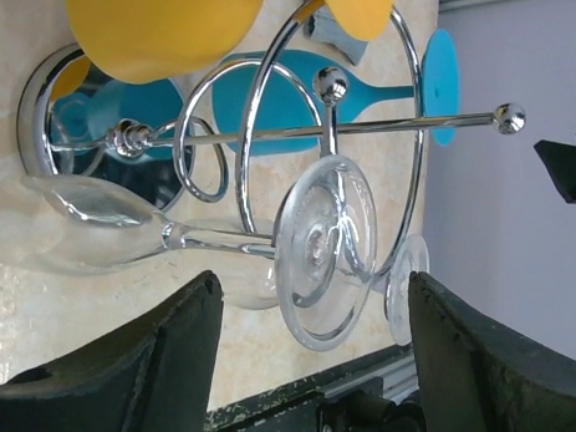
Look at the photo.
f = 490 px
Give me the depth of the spot at (368, 285). Use centimeters. -> 19.6
Give me the depth of the spot at (285, 126). Use centimeters. -> 38.0
Give me the depth of the spot at (61, 21). Use centimeters. -> 35.7
